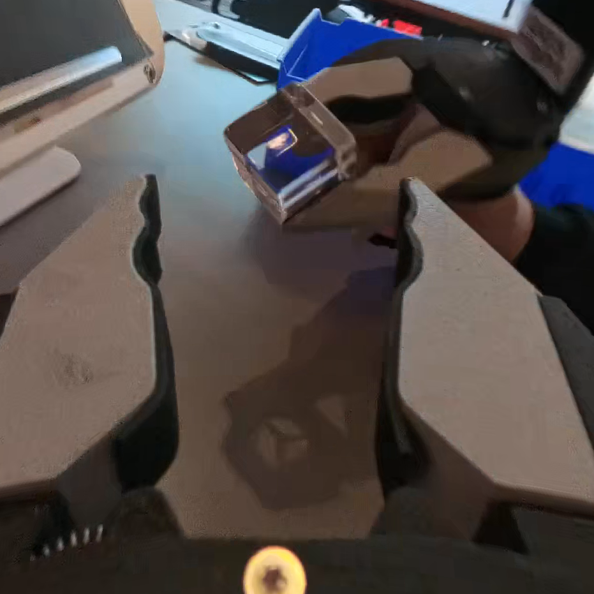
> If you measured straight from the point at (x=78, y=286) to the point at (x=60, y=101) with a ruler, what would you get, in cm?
~21.0 cm.
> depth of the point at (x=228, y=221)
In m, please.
~0.370 m.
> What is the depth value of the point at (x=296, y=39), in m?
~0.411 m.
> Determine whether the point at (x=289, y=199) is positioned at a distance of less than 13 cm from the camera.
No.
